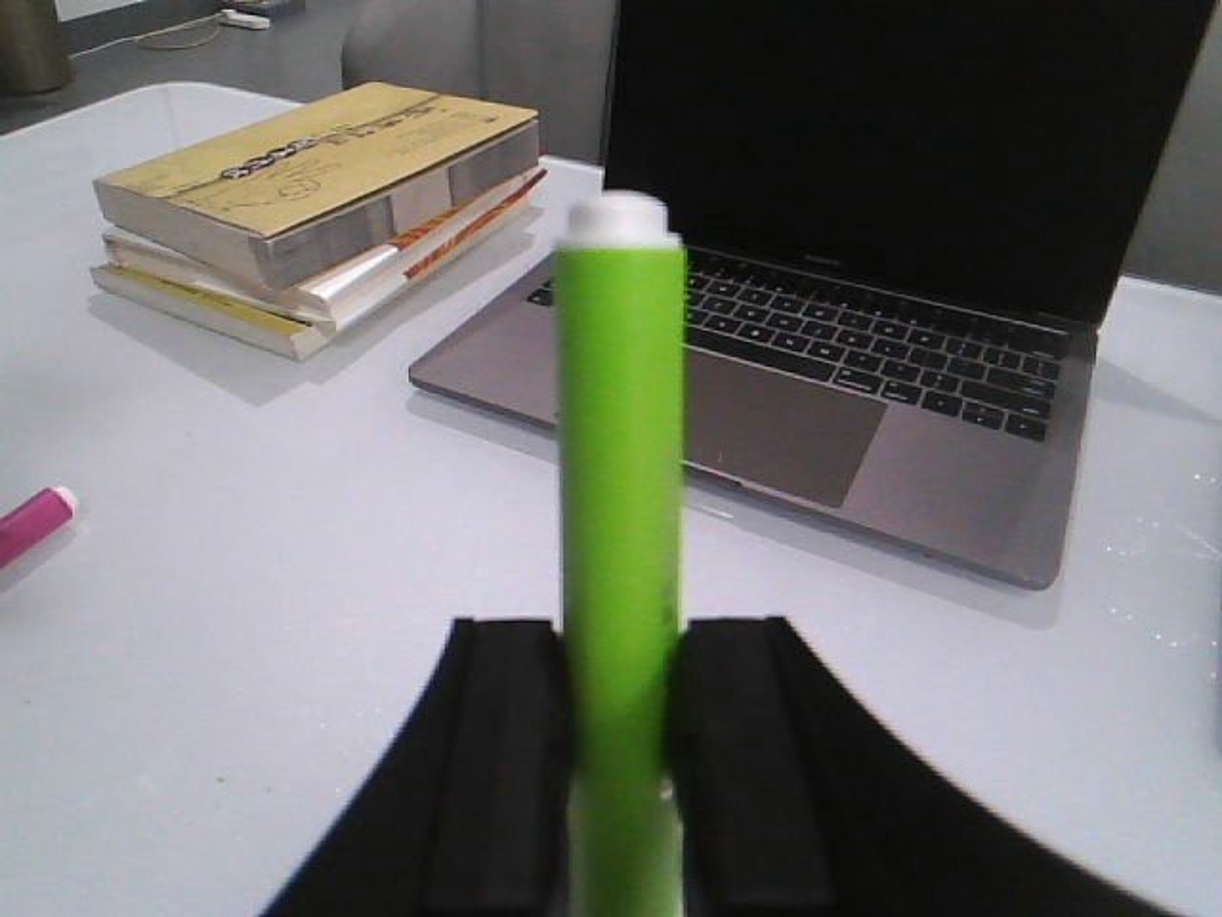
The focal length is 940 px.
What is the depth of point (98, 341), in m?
0.499
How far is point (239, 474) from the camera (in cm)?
41.5
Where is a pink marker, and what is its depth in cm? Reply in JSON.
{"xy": [52, 505], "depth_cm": 37.6}
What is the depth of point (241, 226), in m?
0.455
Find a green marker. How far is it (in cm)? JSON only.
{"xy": [621, 268], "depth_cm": 9.4}
